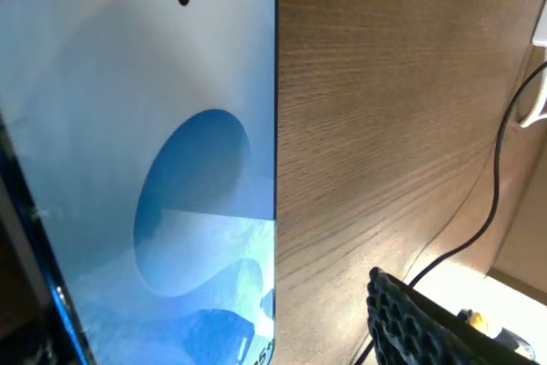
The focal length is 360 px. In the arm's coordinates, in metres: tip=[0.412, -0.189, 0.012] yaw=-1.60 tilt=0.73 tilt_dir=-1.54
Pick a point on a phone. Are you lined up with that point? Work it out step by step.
Phone: pixel (107, 60)
Going straight down, the gripper lands at: (209, 266)
Error right in the picture: about -0.023 m
Error up in the picture: about 0.059 m
Picture right, in the arm's axes = (cos(yaw), sin(yaw)) = (cos(-1.60), sin(-1.60)) = (-0.029, -1.000)
Picture up, in the arm's axes = (-sin(yaw), cos(yaw)) = (1.000, -0.029)
Move = error right * picture right + error up * picture up = -0.023 * (-0.029, -1.000) + 0.059 * (1.000, -0.029) = (0.060, 0.021) m
Goal = tip + move = (0.412, -0.189) + (0.060, 0.021) = (0.472, -0.168) m
Length of the move = sqrt(0.060^2 + 0.021^2) = 0.064 m
Lined up (within 0.02 m)? 0.064 >= 0.02, so no
